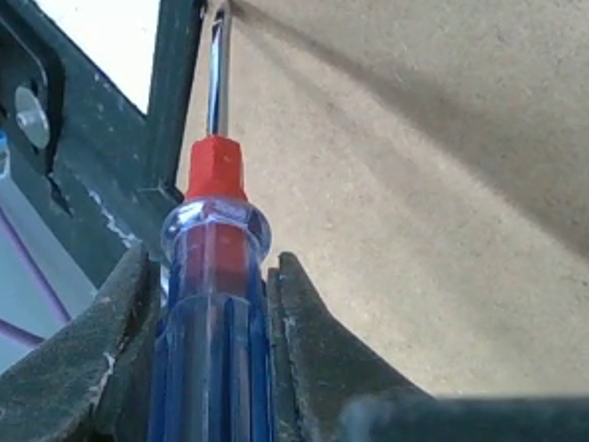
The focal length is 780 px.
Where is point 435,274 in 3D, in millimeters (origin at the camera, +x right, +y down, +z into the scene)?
(34, 13, 192)

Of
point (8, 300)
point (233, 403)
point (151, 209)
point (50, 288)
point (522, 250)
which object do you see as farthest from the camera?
point (8, 300)

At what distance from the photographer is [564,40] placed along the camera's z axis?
14.2cm

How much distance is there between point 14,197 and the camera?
43.2cm

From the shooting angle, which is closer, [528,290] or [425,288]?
[528,290]

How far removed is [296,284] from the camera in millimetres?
125

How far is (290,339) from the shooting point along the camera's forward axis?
0.10 meters

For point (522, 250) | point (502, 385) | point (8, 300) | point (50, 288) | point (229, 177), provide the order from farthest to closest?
point (8, 300) > point (50, 288) > point (502, 385) > point (522, 250) > point (229, 177)

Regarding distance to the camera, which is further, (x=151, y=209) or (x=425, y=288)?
(x=151, y=209)

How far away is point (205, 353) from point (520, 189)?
0.09 m

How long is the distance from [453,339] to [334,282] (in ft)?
0.14

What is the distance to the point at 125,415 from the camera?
76mm

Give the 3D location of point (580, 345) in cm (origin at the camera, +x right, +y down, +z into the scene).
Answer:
(6.0, 2.6, 16.8)

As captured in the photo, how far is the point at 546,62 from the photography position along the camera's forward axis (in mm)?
146

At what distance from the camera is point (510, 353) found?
0.18m

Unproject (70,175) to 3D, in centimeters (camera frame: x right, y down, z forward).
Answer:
(-10.4, -2.1, 35.6)

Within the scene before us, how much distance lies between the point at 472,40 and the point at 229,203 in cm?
6.0

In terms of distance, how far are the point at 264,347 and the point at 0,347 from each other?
552 mm

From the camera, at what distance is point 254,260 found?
0.13 metres

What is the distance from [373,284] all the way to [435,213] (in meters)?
0.04

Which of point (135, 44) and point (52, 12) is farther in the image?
point (52, 12)

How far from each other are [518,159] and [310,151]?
64 mm

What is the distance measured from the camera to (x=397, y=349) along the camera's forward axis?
0.21 meters
